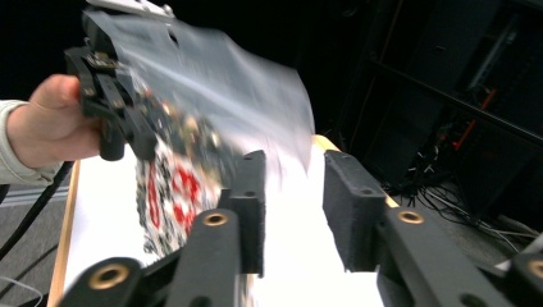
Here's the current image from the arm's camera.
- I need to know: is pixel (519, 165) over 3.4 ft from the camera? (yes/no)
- yes
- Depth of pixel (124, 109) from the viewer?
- approximately 0.6 ft
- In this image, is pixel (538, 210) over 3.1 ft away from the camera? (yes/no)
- yes
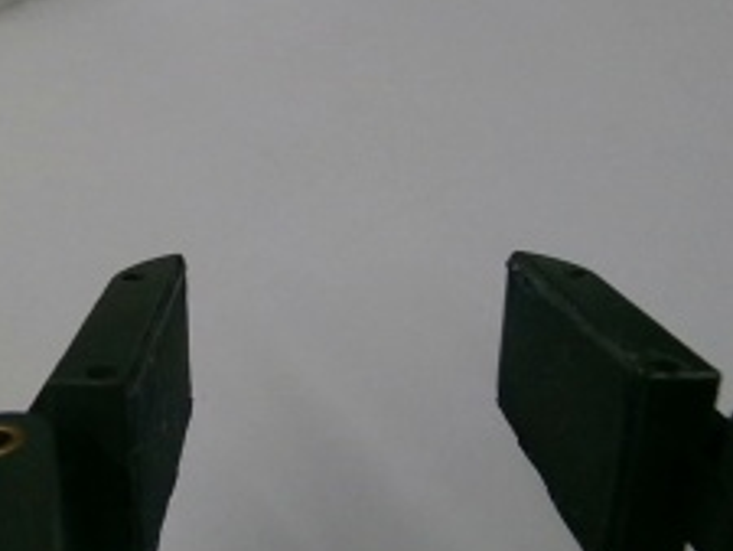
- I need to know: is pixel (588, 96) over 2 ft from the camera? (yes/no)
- no
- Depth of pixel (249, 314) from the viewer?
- approximately 0.7 ft
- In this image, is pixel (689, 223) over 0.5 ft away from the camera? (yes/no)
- yes
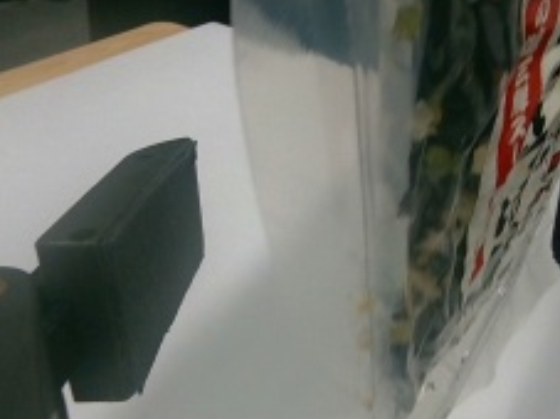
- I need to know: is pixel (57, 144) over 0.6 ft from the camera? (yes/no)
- yes
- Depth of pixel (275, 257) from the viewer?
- approximately 1.1 ft
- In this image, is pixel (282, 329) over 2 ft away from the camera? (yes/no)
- no
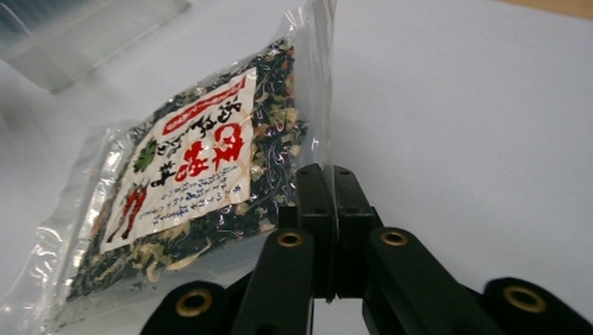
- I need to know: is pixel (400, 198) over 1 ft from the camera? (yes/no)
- no
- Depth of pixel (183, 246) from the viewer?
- approximately 0.6 ft
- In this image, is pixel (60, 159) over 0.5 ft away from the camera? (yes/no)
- yes
